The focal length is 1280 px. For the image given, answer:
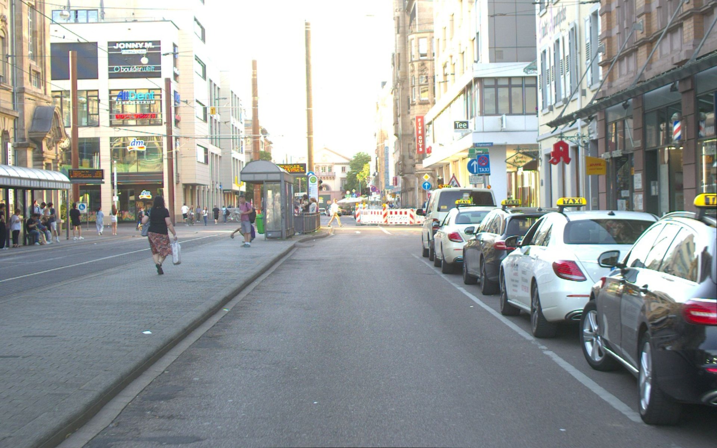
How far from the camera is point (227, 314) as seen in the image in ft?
59.4

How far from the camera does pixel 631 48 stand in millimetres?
32927

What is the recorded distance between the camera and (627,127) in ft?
107

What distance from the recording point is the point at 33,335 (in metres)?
13.6

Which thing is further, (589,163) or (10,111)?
(10,111)

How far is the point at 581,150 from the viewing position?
36936mm

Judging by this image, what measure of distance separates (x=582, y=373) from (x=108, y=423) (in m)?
4.74

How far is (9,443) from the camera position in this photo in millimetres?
7466

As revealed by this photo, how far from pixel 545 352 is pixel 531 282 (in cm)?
226

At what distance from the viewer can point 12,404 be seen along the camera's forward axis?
8.98 metres

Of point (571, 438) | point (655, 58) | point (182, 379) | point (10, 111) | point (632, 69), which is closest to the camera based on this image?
point (571, 438)

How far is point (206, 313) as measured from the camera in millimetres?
16523

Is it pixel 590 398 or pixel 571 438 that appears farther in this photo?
pixel 590 398

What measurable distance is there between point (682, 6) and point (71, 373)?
798 inches

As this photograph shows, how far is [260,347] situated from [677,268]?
6.28 metres

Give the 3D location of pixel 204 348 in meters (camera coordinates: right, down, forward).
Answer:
(-1.63, 1.38, 13.80)

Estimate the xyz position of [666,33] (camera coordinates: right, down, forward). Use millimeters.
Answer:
(7071, -4216, 29196)

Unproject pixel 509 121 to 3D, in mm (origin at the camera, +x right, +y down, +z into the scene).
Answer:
(7348, -4674, 61189)

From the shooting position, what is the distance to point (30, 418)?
8.46m

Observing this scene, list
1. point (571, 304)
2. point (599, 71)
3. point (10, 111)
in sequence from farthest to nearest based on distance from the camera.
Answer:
point (10, 111) → point (599, 71) → point (571, 304)

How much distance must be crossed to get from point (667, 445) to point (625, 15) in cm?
2661

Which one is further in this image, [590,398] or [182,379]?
[182,379]

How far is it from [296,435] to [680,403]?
8.31ft
